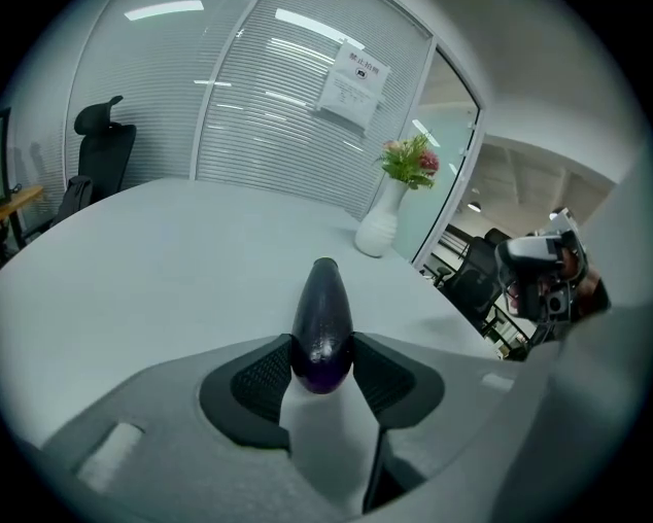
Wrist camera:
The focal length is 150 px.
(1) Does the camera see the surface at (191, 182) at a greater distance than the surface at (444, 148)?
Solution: no
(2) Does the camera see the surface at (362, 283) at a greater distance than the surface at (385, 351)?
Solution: yes
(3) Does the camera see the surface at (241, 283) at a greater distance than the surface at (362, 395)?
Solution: yes
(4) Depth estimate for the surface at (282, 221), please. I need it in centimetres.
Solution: 43.7
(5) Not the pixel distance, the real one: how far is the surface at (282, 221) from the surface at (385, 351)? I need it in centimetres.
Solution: 43.1
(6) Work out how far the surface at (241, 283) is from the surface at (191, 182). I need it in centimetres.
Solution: 75.9
